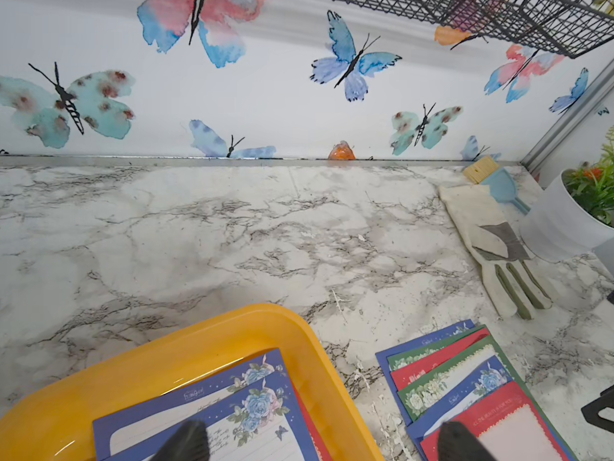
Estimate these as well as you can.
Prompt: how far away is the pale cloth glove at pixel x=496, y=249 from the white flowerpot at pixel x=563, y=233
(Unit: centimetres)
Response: 10.6 centimetres

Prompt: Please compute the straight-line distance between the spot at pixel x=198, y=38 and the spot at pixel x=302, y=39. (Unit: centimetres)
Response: 12.7 centimetres

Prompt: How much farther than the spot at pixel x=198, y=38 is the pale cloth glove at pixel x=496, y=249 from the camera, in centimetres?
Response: 16.0 centimetres

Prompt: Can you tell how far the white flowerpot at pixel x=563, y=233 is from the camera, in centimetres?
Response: 54.0 centimetres

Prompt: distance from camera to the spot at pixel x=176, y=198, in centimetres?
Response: 45.8 centimetres

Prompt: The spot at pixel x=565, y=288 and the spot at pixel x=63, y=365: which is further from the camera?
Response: The spot at pixel x=565, y=288

